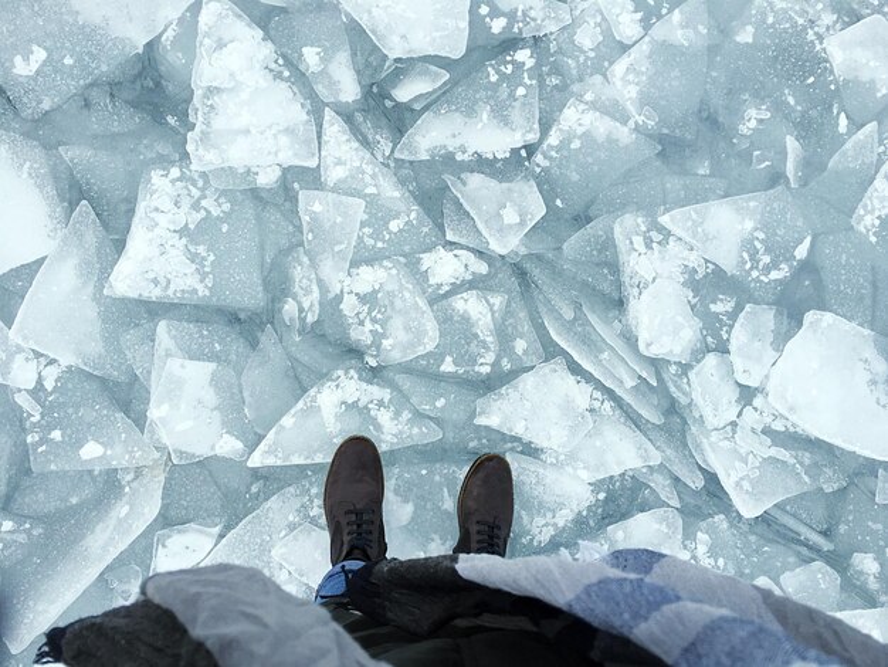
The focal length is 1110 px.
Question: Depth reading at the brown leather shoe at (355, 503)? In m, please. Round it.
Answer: 2.0m.

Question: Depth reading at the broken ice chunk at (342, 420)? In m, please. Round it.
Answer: 2.0m.

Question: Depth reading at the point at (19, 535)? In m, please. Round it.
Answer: 2.0m.

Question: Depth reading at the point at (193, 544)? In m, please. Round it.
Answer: 2.0m.

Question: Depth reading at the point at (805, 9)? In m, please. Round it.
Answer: 2.0m.

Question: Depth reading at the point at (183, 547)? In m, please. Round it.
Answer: 2.0m.

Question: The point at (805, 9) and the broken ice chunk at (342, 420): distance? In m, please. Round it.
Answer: 1.1m.

